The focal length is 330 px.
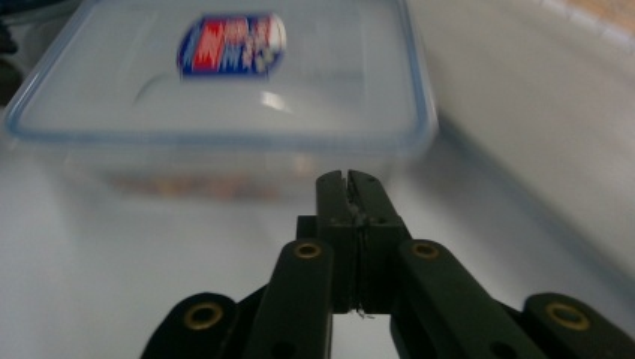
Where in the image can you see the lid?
[225,68]

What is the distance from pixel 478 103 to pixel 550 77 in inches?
2.91

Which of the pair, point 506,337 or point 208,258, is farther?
point 208,258

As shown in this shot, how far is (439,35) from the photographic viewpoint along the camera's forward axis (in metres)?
0.29

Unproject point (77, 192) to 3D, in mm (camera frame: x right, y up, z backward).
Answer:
(-149, -8, -201)

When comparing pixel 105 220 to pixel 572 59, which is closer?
pixel 105 220

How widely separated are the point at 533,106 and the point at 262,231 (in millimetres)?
219

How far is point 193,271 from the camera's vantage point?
18.0 centimetres

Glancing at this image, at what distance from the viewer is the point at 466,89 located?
0.831ft

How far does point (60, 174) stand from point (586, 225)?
329 millimetres

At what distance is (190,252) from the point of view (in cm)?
18.5

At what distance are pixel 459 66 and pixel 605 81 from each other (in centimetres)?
11.6

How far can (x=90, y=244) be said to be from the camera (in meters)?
0.18

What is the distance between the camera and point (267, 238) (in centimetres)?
19.1

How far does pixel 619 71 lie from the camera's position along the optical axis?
10.48 inches

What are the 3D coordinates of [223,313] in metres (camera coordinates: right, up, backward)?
(-0.016, -0.024, -0.057)

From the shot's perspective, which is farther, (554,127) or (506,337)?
(554,127)

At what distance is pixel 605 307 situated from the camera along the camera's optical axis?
0.563ft
